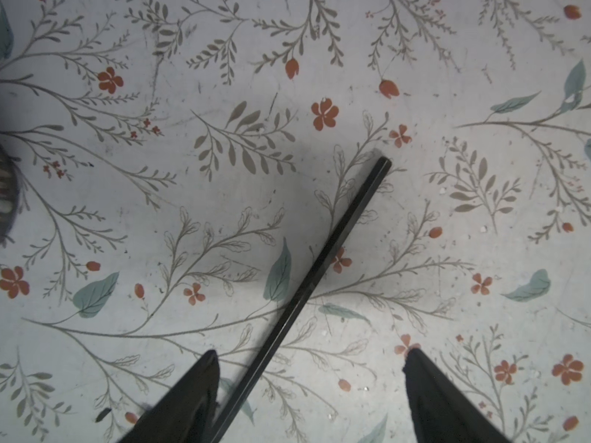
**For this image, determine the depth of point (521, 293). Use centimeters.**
About 13.5 cm.

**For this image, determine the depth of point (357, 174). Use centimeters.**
About 14.3 cm.

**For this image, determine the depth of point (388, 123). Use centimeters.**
About 14.1 cm.

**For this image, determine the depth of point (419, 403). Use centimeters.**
About 8.0 cm.

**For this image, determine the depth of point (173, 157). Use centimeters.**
About 15.2 cm.

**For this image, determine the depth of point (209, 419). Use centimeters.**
About 8.7 cm.

